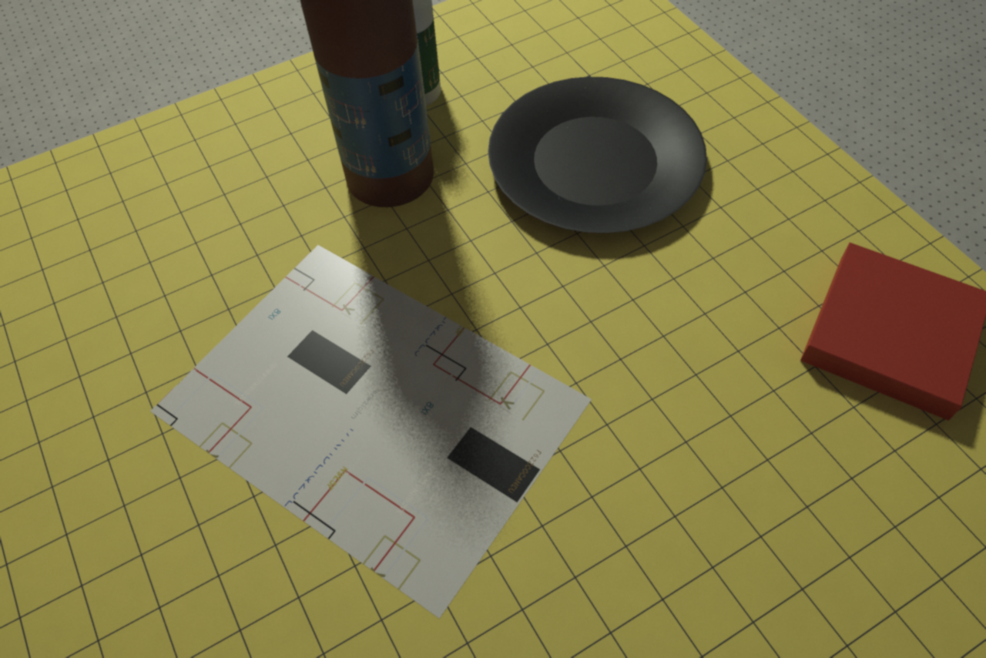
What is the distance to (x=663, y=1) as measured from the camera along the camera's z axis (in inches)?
37.60

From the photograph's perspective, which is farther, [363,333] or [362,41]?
[363,333]

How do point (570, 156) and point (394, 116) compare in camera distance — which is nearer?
point (394, 116)

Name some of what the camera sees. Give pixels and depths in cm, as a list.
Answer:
- plate (597, 154): 81.7 cm
- box (899, 330): 66.9 cm

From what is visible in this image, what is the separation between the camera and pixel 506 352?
697 millimetres

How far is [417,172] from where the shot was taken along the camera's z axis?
0.773m

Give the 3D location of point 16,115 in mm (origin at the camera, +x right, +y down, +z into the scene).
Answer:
(-1125, -503, 1933)

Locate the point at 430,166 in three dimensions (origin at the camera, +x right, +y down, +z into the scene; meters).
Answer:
(-0.061, -0.157, 0.792)

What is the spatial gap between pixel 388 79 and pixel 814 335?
1.333 ft

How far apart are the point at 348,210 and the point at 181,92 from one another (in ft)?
4.573

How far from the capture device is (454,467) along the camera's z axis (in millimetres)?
641

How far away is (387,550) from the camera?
60.6cm

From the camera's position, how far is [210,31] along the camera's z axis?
208.6 cm

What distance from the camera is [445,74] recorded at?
35.28 inches

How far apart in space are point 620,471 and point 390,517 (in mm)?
180

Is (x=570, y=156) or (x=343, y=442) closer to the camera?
(x=343, y=442)

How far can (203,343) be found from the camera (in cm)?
71.1

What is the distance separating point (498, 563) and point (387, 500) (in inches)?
3.86
